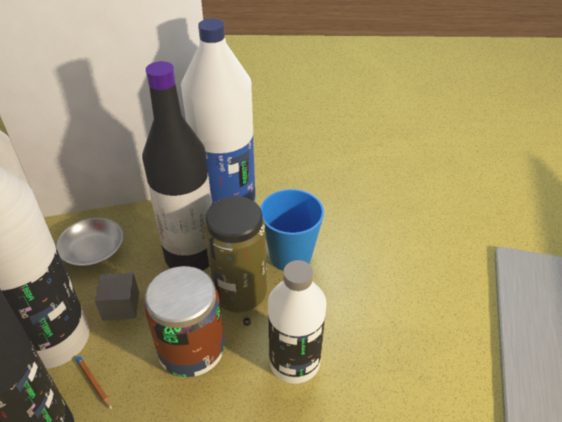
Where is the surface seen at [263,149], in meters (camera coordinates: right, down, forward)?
(-0.030, -0.109, 0.980)

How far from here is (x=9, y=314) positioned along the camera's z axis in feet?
1.562

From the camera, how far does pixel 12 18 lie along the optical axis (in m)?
0.648

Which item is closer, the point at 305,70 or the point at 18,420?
the point at 18,420

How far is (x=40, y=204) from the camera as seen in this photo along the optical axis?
841mm

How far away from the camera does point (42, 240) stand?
1.873 feet

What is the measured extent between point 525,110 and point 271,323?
2.464 feet

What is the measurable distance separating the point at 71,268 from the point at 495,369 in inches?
22.90

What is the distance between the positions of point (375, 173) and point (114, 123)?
42.7 centimetres

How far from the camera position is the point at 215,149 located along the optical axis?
0.721m

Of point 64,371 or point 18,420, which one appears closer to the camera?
point 18,420

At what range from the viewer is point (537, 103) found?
108.9cm

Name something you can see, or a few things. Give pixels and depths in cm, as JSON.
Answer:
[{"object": "block", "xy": [117, 296], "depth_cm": 69.9}, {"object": "bowl", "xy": [89, 241], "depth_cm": 81.8}, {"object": "bottle", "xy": [8, 245], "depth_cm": 53.4}, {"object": "jar", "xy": [237, 252], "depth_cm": 64.4}]

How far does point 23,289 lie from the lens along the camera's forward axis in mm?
576

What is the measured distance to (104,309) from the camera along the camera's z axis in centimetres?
70.8

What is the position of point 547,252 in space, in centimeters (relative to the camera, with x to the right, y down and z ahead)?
(39.5, 6.1, 81.0)

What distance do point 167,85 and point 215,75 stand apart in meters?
0.083
